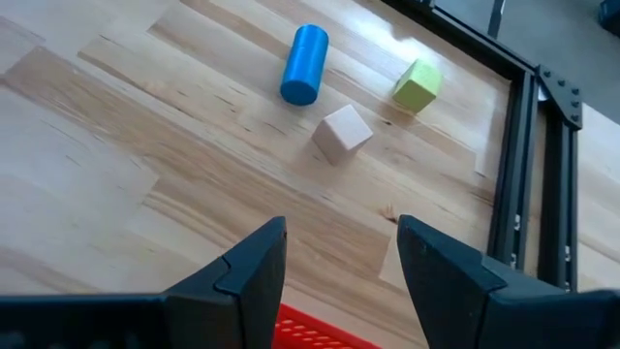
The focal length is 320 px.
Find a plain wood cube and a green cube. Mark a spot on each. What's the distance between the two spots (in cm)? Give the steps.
Plain wood cube: pixel (341, 135), depth ≈ 23.0 cm
Green cube: pixel (418, 86), depth ≈ 27.6 cm
Gap across the image ≈ 8.6 cm
Depth gap = 27.6 - 23.0 = 4.6 cm
Distance = sqrt(gap across the image^2 + depth gap^2) = sqrt(8.6^2 + 4.6^2) = 9.8 cm
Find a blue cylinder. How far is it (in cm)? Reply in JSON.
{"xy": [304, 64], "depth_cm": 24.5}
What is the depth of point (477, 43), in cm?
34.7
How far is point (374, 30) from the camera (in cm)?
32.4
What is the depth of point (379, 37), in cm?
32.3
